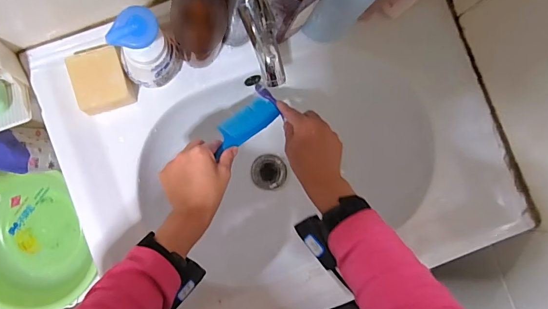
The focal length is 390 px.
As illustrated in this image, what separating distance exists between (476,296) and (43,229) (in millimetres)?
947

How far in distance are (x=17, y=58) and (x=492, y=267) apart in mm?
837

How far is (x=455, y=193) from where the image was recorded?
0.606 metres

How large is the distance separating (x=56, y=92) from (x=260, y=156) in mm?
358

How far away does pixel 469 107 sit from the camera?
612 millimetres

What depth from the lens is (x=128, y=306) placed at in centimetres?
34.9

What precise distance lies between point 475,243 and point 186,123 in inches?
18.10

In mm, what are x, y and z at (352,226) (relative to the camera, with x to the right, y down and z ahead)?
(83, 80, 438)

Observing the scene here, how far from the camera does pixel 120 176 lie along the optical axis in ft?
1.723

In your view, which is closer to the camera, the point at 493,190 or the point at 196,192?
the point at 196,192

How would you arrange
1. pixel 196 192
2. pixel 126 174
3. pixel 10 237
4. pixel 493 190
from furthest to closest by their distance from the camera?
pixel 10 237 → pixel 493 190 → pixel 126 174 → pixel 196 192

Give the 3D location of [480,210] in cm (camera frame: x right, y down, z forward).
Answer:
(29.2, 8.3, 60.5)

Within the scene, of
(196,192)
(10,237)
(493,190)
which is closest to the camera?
(196,192)

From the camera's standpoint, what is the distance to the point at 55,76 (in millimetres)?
511

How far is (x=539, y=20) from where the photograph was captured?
0.519m

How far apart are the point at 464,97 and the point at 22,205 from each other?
0.920 meters

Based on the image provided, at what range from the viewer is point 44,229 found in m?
0.855

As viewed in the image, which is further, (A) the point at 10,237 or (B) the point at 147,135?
(A) the point at 10,237

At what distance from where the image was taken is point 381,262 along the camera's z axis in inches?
16.20

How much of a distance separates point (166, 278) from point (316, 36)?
41.0cm

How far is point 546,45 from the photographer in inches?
20.46

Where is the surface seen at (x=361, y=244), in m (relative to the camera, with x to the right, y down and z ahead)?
(0.090, 0.097, 0.426)
